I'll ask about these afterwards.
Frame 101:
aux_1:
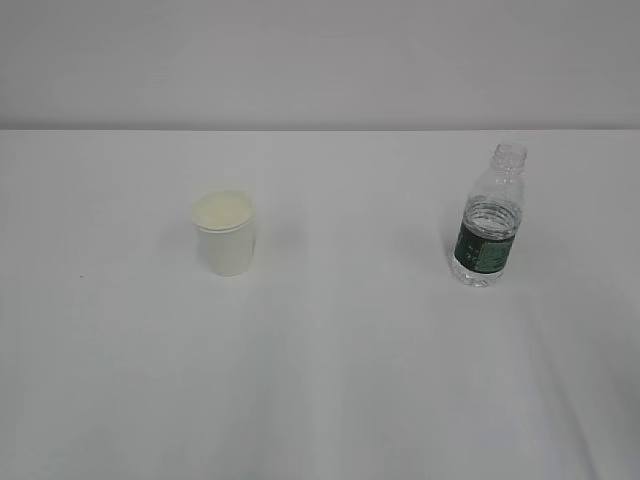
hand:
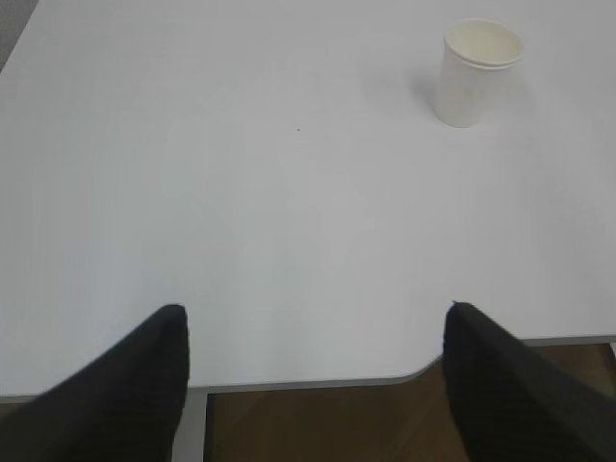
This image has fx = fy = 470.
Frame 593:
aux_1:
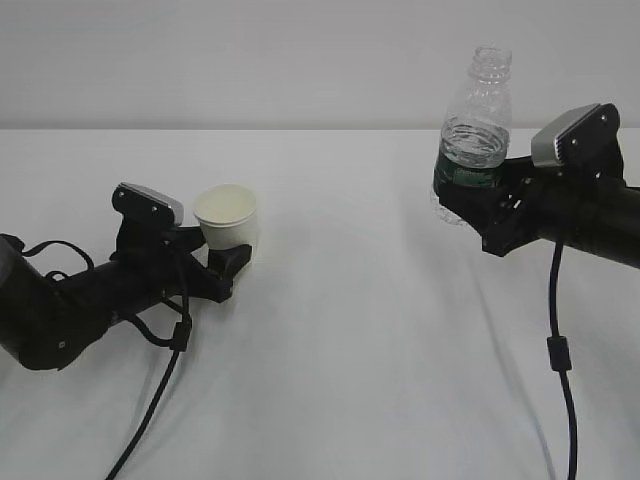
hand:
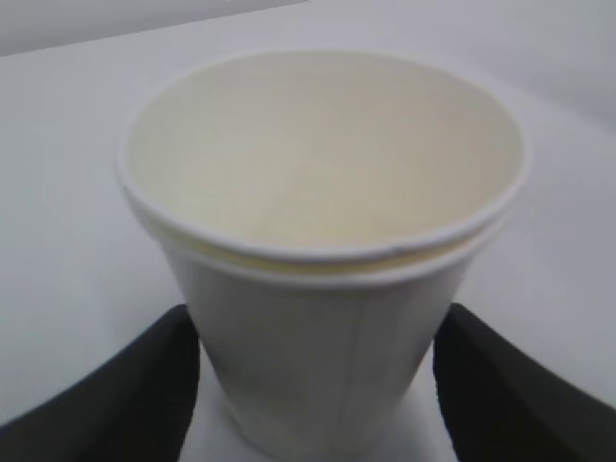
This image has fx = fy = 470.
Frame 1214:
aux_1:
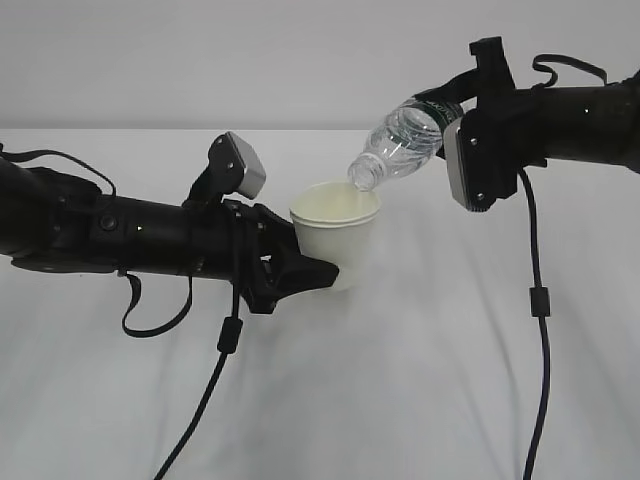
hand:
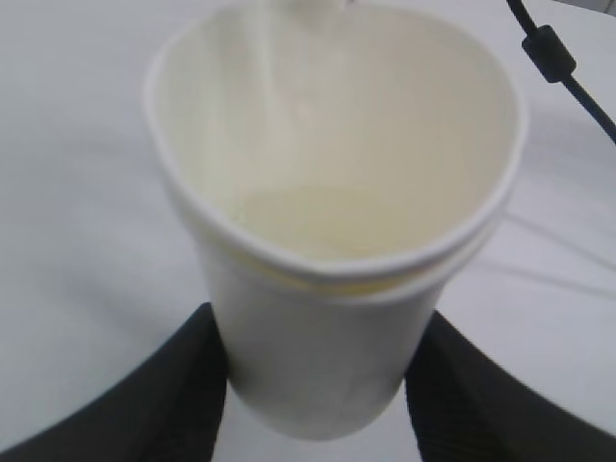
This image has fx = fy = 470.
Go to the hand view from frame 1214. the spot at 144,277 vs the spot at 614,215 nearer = spot at 144,277
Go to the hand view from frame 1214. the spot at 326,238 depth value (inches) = 5.8
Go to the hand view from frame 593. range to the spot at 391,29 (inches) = 14.6
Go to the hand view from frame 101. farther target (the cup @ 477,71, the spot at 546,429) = cup @ 477,71
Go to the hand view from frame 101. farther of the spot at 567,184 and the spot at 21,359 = spot at 567,184
